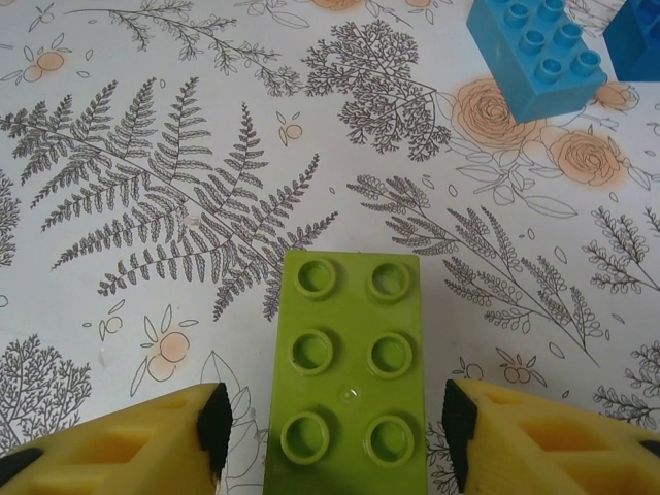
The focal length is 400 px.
required fingertip move to reach the blue brick at 541,64	right: 8 centimeters, up: 7 centimeters and forward: 10 centimeters
